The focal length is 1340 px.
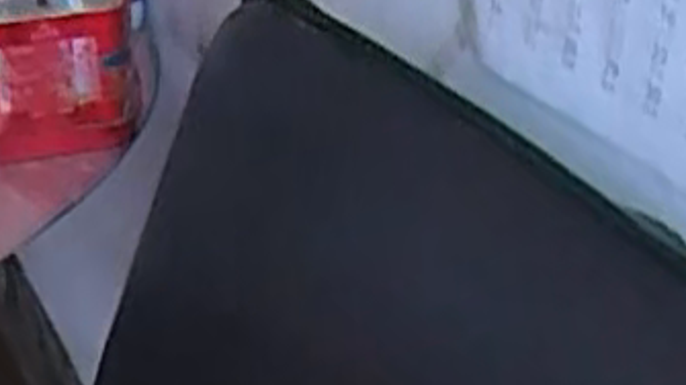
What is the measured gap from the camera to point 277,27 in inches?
22.54

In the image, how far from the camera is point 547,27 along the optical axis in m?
0.546

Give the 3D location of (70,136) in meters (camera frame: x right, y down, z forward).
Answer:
(-0.165, -0.034, 0.800)

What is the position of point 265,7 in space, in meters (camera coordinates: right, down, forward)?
(-0.034, -0.080, 0.579)

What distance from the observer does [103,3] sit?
30.68 inches

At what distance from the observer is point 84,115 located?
0.797 meters

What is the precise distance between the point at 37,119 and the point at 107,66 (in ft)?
0.173

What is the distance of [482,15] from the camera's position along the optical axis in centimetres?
58.0

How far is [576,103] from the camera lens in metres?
0.540

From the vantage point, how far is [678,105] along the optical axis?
48.6 centimetres

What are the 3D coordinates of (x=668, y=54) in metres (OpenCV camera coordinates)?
(0.113, -0.048, 0.485)

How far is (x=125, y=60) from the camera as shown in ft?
2.559

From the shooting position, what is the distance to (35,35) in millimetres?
761
